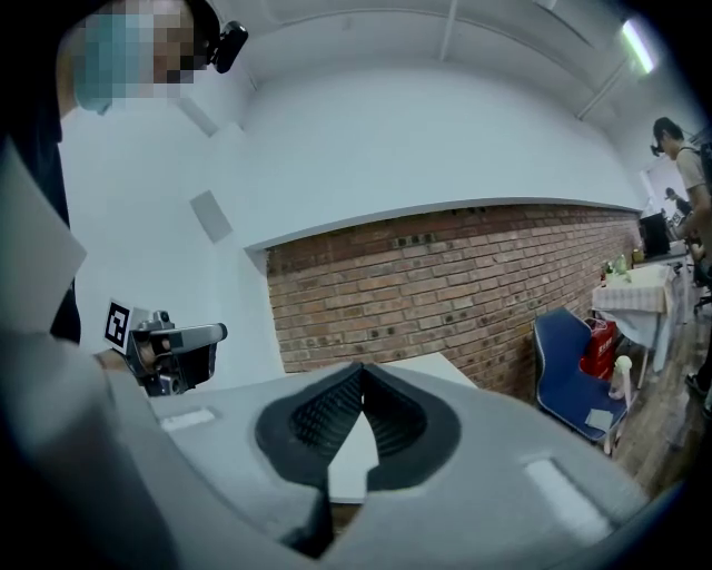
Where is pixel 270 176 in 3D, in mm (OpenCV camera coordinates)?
(-467, -550, 748)

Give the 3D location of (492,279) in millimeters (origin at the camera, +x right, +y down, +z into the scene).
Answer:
(704, -2, 758)

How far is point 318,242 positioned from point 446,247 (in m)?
0.663

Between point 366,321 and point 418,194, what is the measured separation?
635mm

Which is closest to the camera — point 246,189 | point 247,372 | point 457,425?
point 457,425

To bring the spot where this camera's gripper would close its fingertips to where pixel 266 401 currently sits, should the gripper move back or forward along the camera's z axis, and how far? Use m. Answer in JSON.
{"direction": "back", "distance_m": 0.057}

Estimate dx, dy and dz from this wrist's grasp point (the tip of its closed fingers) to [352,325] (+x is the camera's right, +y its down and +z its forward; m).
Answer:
(-0.028, 0.166, 0.693)

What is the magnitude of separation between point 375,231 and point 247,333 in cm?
78.5

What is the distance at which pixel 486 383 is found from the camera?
27.71 inches

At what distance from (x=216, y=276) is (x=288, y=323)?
414 mm

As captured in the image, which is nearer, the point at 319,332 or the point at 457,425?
the point at 457,425

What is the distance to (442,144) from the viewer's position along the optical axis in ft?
2.283

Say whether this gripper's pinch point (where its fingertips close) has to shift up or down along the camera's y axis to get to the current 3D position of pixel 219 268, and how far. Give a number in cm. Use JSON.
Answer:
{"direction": "up", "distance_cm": 10.3}

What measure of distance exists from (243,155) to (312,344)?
3.938 feet

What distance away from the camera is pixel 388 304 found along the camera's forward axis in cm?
79.5

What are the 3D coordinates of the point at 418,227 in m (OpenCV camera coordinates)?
(0.306, -0.272, 0.819)

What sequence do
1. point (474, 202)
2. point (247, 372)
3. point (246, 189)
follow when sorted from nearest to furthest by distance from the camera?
point (247, 372)
point (474, 202)
point (246, 189)

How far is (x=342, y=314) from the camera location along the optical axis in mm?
809

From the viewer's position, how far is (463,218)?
31.56 inches

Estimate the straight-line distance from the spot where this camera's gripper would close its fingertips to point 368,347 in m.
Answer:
0.730

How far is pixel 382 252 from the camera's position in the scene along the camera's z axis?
0.824 metres

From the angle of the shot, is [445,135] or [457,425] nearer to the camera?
[457,425]

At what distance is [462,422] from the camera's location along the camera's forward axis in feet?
0.133

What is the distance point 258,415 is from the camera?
0.041m

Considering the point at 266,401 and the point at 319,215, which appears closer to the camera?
the point at 266,401

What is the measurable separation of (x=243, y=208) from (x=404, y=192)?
2.659ft

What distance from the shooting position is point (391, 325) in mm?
783
